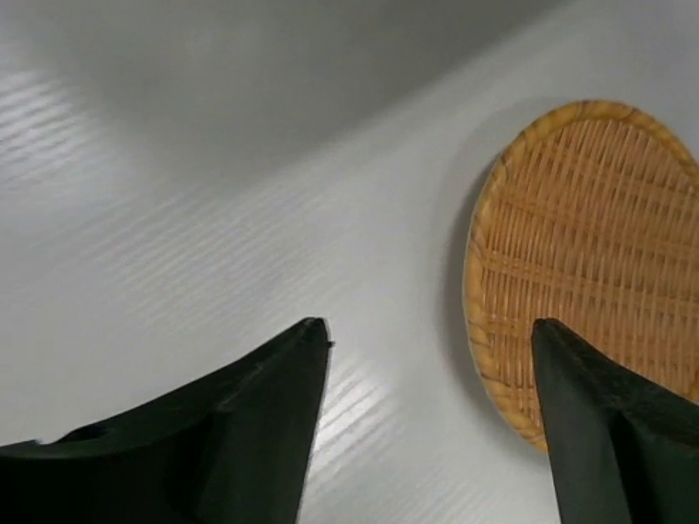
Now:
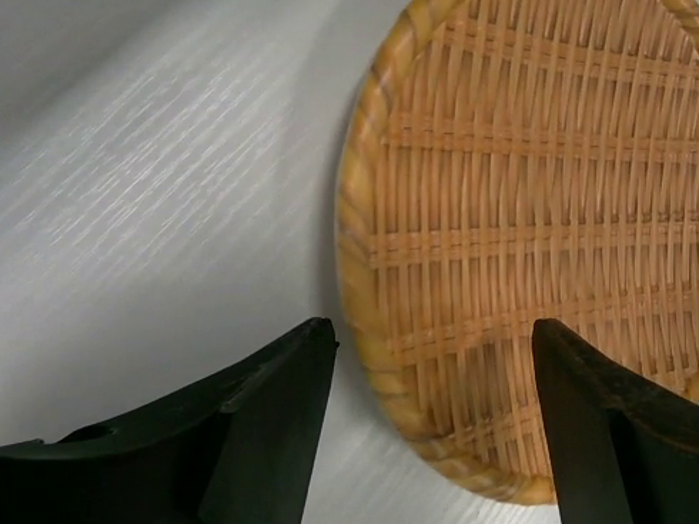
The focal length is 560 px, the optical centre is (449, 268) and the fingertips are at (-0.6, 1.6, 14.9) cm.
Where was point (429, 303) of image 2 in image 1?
[507, 300]
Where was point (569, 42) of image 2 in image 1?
[610, 167]
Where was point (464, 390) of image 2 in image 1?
[519, 364]
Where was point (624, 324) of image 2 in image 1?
[627, 360]
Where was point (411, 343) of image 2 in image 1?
[494, 320]
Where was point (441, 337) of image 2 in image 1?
[510, 324]
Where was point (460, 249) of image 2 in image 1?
[528, 274]
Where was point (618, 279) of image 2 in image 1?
[626, 327]
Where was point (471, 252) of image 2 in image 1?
[534, 278]
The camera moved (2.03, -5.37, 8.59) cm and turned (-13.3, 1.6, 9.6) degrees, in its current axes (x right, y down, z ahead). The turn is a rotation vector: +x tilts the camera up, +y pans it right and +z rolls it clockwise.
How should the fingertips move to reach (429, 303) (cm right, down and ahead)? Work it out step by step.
In image 1: (507, 300)
Lens distortion: small
Without the rotation = (507, 300) rotated by (13.3, -1.6, -9.6) degrees = (486, 161)
Shift in y = 161 - 303 = -142 px
Pixels from centre = 161 - 268 = -107 px
Depth = (focal length * move down - pixels from centre * move ahead) / shift = (560 * (-5.37) - (-107) * 8.59) / (-142) = (-3007.2 - (-919.13)) / (-142) = -2088.07 / (-142) = 14.7 cm
Right of the camera = (x - centre x) * depth / focal length = (429 - 449) * 14.7 / 560 = -0.5 cm
Down from the camera = (y - centre y) * depth / focal length = (303 - 268) * 14.7 / 560 = 0.9 cm
From the fingertips = (right, down, depth) - fingertips = (-0.5, 0.9, 14.7) - (-0.6, 1.6, 14.9) = (0.1, -0.7, -0.2) cm
If I closed now, would that point be between the fingertips? yes
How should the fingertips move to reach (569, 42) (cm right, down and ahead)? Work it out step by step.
In image 1: (610, 167)
Lens distortion: small
Without the rotation = (610, 167) rotated by (13.3, -1.6, -9.6) degrees = (573, -1)
Shift in y = -1 - 42 = -43 px
Pixels from centre = -1 - 268 = -269 px
Depth = (focal length * move down - pixels from centre * move ahead) / shift = (560 * (-5.37) - (-269) * 8.59) / (-43) = (-3007.2 - (-2310.71)) / (-43) = -696.49 / (-43) = 16.2 cm
Right of the camera = (x - centre x) * depth / focal length = (569 - 449) * 16.2 / 560 = 3.5 cm
Down from the camera = (y - centre y) * depth / focal length = (42 - 268) * 16.2 / 560 = -6.5 cm
From the fingertips = (right, down, depth) - fingertips = (3.5, -6.5, 16.2) - (-0.6, 1.6, 14.9) = (4.1, -8.1, 1.3) cm
If I closed now, would that point be between the fingertips? no
